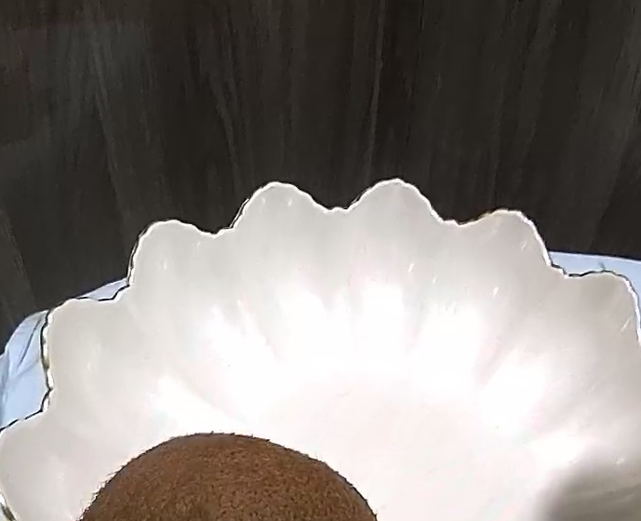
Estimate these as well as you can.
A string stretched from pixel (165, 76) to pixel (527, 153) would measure 34.1 cm.
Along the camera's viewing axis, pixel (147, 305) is 23.1 cm out.
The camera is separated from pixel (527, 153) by 53.3 cm.
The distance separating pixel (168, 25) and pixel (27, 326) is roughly 23.3 cm.
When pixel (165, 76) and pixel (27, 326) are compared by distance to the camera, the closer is pixel (27, 326).
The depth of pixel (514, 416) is 26.3 cm.
